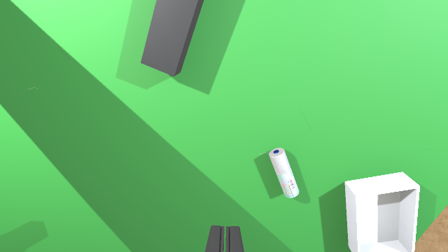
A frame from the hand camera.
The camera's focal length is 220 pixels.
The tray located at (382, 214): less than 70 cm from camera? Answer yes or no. yes
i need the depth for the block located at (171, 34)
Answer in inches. 9.0
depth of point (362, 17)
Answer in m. 0.243
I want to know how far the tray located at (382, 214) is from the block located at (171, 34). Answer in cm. 38.2
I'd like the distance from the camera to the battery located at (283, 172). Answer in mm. 294
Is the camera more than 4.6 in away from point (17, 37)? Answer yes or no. yes
